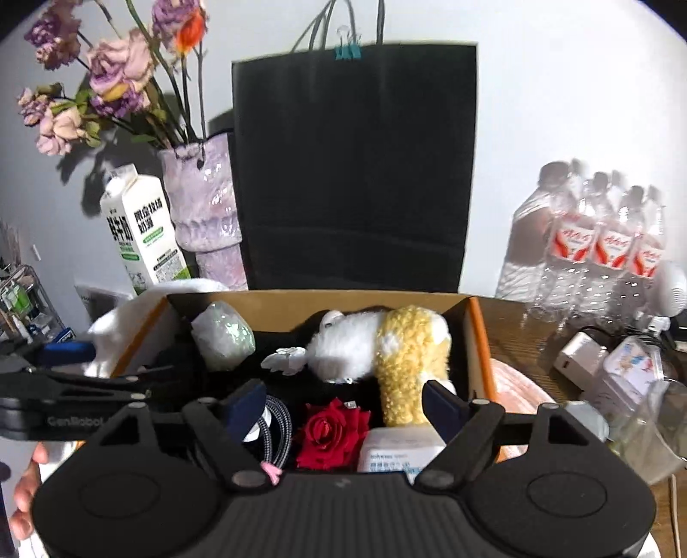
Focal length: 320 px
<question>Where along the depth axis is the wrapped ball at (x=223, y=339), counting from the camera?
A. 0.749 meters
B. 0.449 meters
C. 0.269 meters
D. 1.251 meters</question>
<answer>C</answer>
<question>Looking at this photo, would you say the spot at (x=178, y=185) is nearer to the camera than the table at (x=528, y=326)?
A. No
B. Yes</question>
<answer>B</answer>
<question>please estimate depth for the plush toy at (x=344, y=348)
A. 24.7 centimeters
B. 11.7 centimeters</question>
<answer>A</answer>
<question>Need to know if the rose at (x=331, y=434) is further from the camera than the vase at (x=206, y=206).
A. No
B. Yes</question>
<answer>A</answer>
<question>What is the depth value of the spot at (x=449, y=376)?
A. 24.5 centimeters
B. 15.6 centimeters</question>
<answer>A</answer>
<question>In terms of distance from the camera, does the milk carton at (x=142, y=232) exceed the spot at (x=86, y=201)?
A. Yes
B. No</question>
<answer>B</answer>
